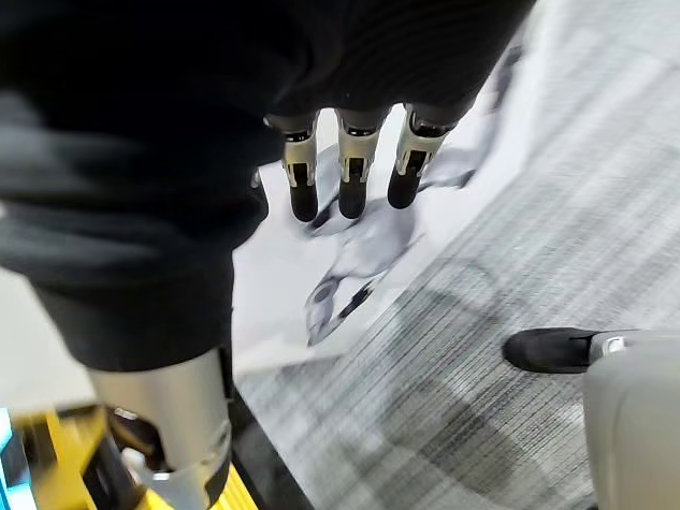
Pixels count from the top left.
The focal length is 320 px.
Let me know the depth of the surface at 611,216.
Roughly 49.4 centimeters.
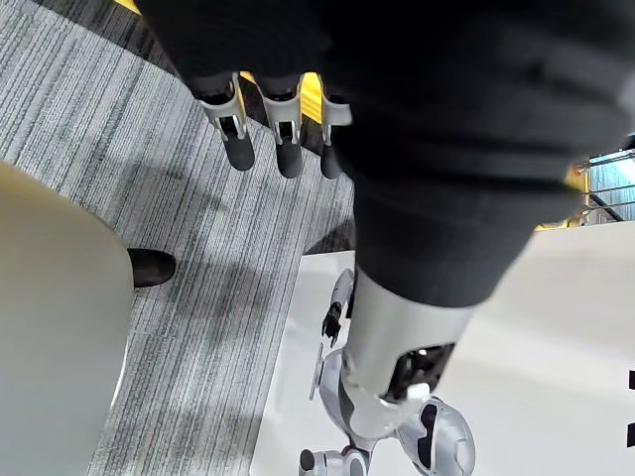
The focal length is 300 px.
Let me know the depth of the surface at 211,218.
Roughly 58.9 centimeters.
